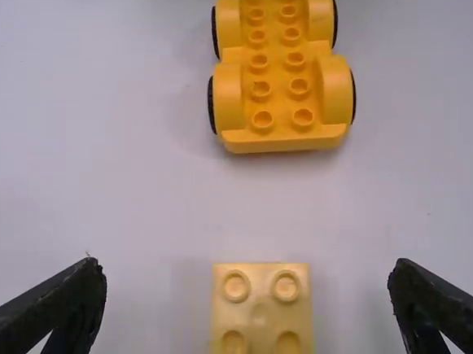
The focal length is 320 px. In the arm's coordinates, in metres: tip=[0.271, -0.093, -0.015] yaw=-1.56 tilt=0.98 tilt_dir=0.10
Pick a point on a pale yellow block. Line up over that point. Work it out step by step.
Pale yellow block: at (260, 309)
Going straight down, the gripper lands at: (247, 281)
Error right in the picture ≈ 0.004 m
Error up in the picture ≈ -0.009 m
Picture right, in the arm's axes = (cos(yaw), sin(yaw)) = (cos(-1.56), sin(-1.56)) = (0.011, -1.000)
Picture up, in the arm's axes = (-sin(yaw), cos(yaw)) = (1.000, 0.011)
Move = error right * picture right + error up * picture up = 0.004 * (0.011, -1.000) + (-0.009) * (1.000, 0.011) = (-0.009, -0.004) m
Goal = tip + move = (0.271, -0.093) + (-0.009, -0.004) = (0.262, -0.097) m
Length of the move = sqrt((-0.009)^2 + (-0.004)^2) = 0.010 m
Lined up before moving (within 0.02 m)? 0.010 < 0.02, so yes
